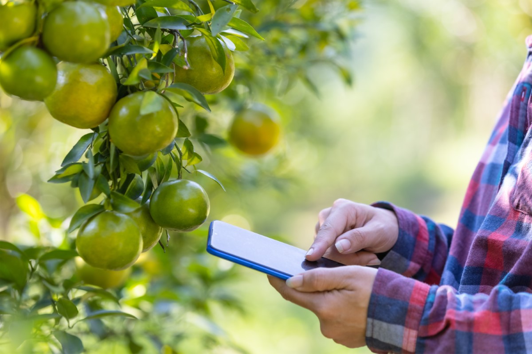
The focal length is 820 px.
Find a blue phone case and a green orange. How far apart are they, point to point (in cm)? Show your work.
Blue phone case: at (242, 260), depth ~ 81.5 cm
Green orange: at (82, 95), depth ~ 67.9 cm
Difference across the image ~ 19.9 cm
Depth difference = 81.5 - 67.9 = 13.6 cm
Distance = sqrt(difference across the image**2 + depth difference**2) = sqrt(19.9**2 + 13.6**2) = 24.1 cm
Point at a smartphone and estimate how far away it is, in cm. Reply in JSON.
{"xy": [260, 251], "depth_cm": 85.2}
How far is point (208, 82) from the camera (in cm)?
76.0
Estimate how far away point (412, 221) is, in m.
1.06
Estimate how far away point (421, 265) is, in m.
1.06
